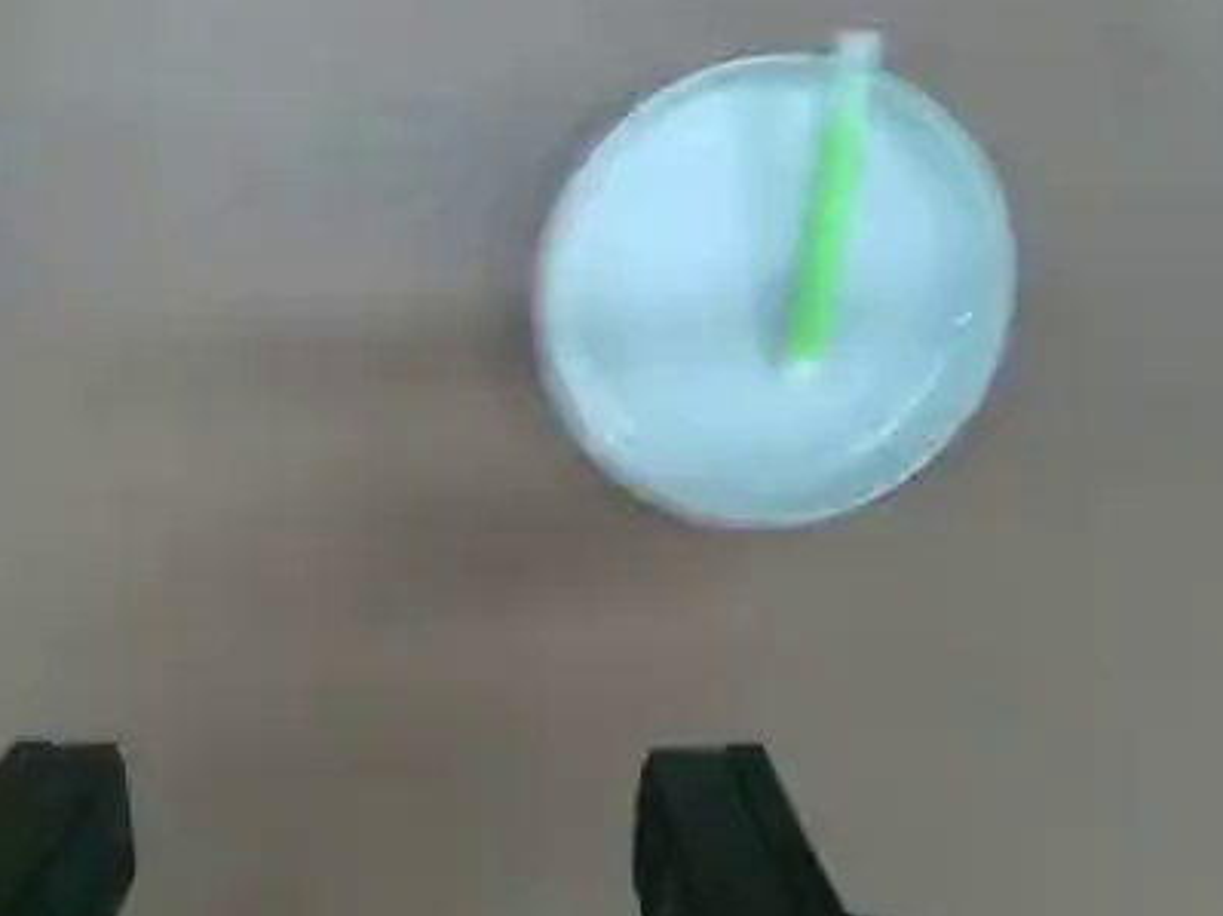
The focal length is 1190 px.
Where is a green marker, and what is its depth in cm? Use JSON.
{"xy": [856, 56], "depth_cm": 45.6}
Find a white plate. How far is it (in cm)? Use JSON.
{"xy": [672, 234], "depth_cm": 46.9}
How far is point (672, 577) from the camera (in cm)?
50.0
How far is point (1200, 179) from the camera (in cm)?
47.6
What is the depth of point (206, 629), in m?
0.50
